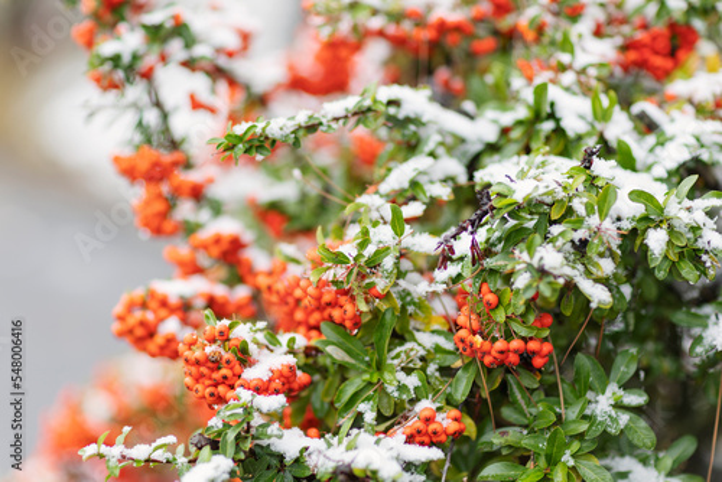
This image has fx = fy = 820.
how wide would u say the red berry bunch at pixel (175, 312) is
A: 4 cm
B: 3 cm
A: 4 cm
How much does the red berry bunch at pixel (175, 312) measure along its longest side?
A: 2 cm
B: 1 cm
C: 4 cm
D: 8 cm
D: 8 cm
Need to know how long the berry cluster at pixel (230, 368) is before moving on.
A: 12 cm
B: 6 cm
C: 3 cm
B: 6 cm
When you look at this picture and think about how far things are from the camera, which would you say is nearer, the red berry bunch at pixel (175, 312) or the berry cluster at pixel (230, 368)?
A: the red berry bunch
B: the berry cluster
B: the berry cluster
